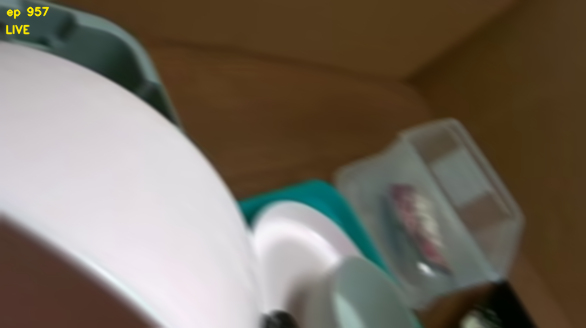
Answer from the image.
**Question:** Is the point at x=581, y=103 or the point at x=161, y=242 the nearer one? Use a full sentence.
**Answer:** Between the point at x=581, y=103 and the point at x=161, y=242, the one more in the foreground is the point at x=161, y=242.

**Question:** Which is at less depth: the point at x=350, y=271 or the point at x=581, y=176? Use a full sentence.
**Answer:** Looking at the point at x=350, y=271 and the point at x=581, y=176, the camera sits closer to the point at x=350, y=271.

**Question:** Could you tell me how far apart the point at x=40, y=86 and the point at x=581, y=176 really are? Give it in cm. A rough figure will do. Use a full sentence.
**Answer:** distance from the point at x=40, y=86 to the point at x=581, y=176 is roughly 121 cm

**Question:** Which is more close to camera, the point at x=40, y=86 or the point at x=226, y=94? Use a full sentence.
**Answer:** When the point at x=40, y=86 and the point at x=226, y=94 are compared by distance to the camera, the closer is the point at x=40, y=86.

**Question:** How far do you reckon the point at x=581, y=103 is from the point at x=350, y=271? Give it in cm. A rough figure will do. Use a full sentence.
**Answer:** The estimated distance from the point at x=350, y=271 to the point at x=581, y=103 is 89 cm.

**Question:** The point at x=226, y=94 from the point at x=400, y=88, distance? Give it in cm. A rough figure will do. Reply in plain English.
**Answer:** Straight-line distance, the point at x=226, y=94 to the point at x=400, y=88: 64 cm.

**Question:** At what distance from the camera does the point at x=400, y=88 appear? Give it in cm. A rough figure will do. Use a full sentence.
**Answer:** The depth of the point at x=400, y=88 is 108 cm.

